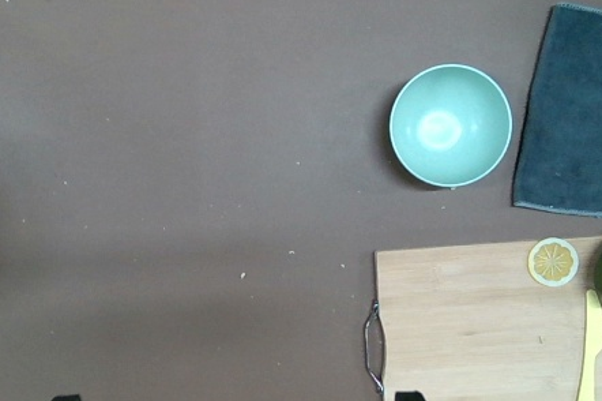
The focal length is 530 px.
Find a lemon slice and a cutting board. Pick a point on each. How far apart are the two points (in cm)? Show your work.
Lemon slice: at (552, 262), depth ≈ 61.8 cm
Cutting board: at (485, 340), depth ≈ 63.0 cm
Gap across the image ≈ 12.0 cm
Depth gap = 63.0 - 61.8 = 1.2 cm
Distance = √(gap across the image² + depth gap²) = √(12.0² + 1.2²) = 12.1 cm
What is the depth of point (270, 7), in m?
0.624
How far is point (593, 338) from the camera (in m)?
0.623
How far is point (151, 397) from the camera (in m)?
0.665
